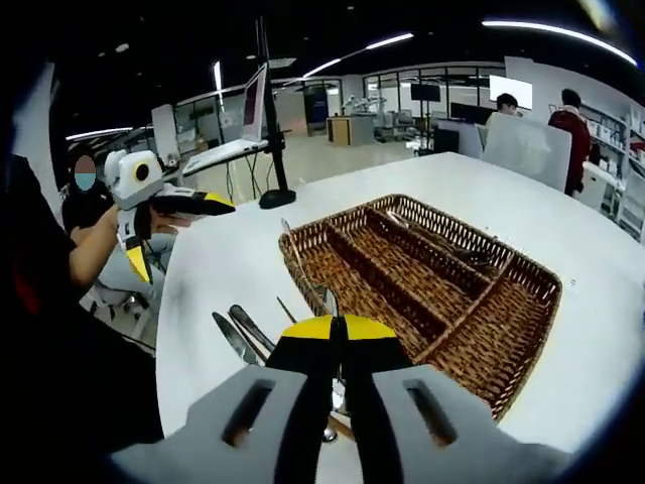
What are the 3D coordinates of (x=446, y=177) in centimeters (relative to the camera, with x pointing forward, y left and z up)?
(65.4, -39.6, 16.9)

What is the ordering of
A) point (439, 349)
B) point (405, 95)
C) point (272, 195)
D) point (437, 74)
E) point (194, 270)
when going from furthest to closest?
point (405, 95)
point (437, 74)
point (272, 195)
point (194, 270)
point (439, 349)

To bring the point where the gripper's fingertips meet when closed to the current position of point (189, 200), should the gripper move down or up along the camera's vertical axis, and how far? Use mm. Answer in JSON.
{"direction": "up", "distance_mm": 92}

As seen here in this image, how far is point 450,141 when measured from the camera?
3.292 m

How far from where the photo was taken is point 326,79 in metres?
5.183

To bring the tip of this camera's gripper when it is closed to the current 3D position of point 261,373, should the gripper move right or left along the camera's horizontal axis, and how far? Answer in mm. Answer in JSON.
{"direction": "left", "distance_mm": 36}

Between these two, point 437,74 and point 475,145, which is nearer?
point 475,145

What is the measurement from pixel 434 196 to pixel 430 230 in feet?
0.736

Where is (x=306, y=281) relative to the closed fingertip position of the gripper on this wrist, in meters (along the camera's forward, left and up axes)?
(0.115, 0.041, -0.009)

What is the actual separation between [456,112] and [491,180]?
154.78 inches

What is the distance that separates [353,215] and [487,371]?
0.315 metres

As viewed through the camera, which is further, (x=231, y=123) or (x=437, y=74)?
(x=231, y=123)

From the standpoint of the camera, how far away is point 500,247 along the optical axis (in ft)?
0.787

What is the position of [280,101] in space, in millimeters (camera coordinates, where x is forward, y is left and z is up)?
(5250, 1489, 3594)

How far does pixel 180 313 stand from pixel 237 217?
322 millimetres

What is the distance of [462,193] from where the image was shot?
0.544m

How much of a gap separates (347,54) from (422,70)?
6.503 feet

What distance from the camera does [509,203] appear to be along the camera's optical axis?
0.476 metres

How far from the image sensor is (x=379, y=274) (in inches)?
9.85

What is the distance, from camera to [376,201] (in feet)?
1.286

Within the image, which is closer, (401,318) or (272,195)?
(401,318)

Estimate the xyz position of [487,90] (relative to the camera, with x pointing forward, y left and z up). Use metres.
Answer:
(3.027, -3.389, 2.997)

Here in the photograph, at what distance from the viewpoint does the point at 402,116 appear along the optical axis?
14.466ft

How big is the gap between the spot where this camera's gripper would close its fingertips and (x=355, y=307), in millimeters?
131

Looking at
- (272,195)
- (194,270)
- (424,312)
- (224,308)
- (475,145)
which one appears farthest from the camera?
(475,145)

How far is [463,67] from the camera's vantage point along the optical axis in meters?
3.211

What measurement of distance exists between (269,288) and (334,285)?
0.316 ft
